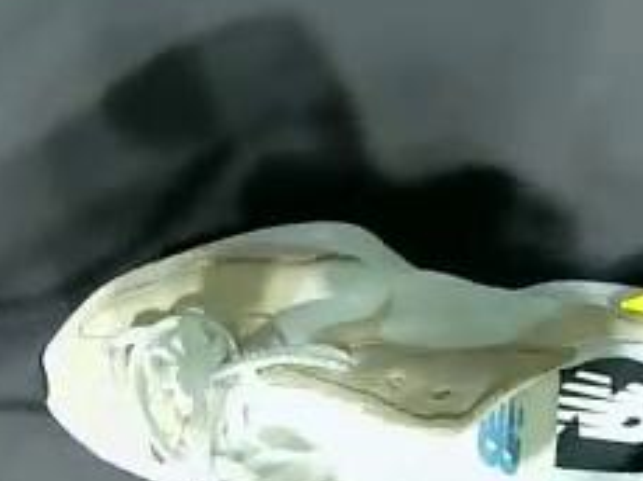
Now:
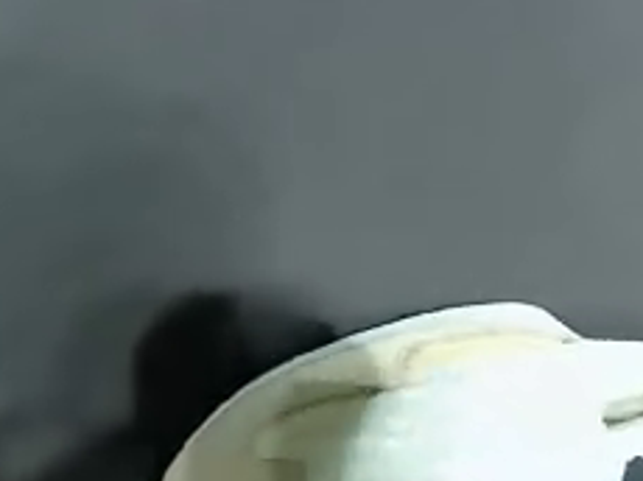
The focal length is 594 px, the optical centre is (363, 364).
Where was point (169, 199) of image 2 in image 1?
[96, 152]
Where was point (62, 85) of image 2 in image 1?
[34, 76]
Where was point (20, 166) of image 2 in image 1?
[14, 135]
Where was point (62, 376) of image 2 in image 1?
[42, 273]
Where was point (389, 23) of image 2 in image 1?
out of view
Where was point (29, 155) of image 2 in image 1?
[18, 127]
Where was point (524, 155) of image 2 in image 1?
[363, 86]
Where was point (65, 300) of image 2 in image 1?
[42, 223]
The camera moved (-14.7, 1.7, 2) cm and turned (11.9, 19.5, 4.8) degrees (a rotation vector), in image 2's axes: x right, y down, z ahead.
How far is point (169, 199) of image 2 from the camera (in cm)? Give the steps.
Match in image 1: (96, 152)
Lens distortion: too large to triangulate
Estimated depth: about 18.7 cm
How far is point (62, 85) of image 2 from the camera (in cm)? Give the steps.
Match in image 1: (34, 76)
Lens distortion: too large to triangulate
Estimated depth: about 17.5 cm
